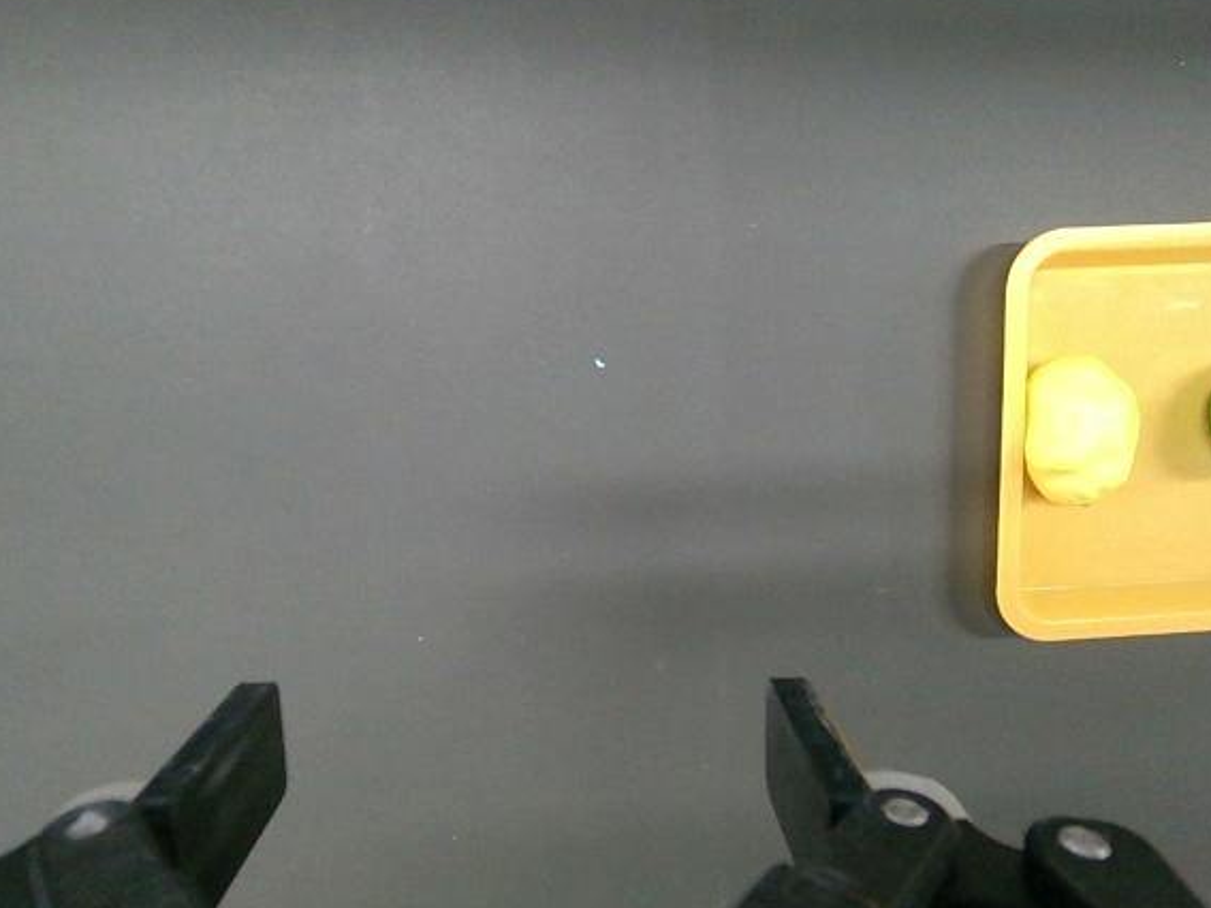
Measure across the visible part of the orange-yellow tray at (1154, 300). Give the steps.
Actual span ≈ 26.1 cm
Opposite edges: (1126, 227), (1126, 633)
Span in pixels = 633 − 227 = 406 px
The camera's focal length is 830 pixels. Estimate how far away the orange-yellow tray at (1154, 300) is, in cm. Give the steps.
Depth = focal length × actual span / span in pixels = 830 × 26.1 / 406 = 53.4 cm
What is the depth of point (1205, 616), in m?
0.540
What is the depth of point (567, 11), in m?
0.495
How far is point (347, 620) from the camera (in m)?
0.540
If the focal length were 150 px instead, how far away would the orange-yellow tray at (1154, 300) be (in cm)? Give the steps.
Depth = focal length × actual span / span in pixels = 150 × 26.1 / 406 = 9.6 cm
